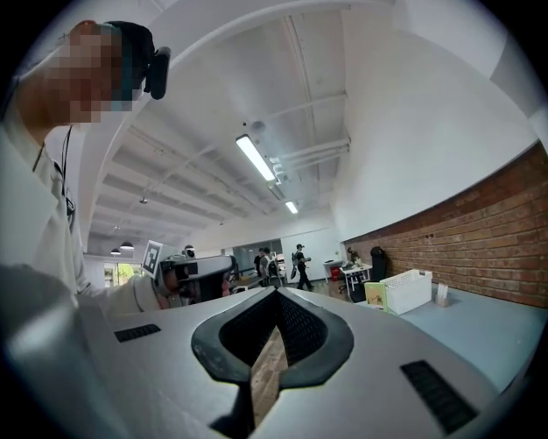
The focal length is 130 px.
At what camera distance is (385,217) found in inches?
52.25

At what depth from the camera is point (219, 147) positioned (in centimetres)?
224.2

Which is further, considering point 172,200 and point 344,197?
point 172,200

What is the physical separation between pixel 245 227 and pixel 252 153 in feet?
14.286

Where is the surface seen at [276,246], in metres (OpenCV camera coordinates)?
(0.094, 1.192, 5.696)

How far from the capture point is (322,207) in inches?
213.44

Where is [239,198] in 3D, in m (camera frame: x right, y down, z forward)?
(-1.130, -0.688, 4.213)

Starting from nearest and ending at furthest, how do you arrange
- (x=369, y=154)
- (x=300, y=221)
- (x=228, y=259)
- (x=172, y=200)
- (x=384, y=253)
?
1. (x=228, y=259)
2. (x=369, y=154)
3. (x=384, y=253)
4. (x=172, y=200)
5. (x=300, y=221)

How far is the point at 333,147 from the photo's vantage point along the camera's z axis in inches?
74.40

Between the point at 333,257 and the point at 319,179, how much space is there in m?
3.170

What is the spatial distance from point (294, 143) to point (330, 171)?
4.255 feet

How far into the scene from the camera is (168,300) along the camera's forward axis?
178mm

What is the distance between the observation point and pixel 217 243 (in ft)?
19.608

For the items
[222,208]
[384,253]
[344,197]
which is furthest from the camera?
[222,208]

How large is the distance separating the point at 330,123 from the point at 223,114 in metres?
1.677

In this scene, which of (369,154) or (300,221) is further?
(300,221)

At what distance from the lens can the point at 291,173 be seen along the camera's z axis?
270.5 centimetres

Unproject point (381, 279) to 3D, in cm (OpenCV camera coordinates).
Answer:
(161.1, 90.4, 154.4)

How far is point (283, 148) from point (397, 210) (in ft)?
7.127

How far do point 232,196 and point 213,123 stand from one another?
2.754 m

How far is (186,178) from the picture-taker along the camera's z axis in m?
2.939

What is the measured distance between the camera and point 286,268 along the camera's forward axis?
17.452 ft

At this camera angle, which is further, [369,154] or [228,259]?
[369,154]
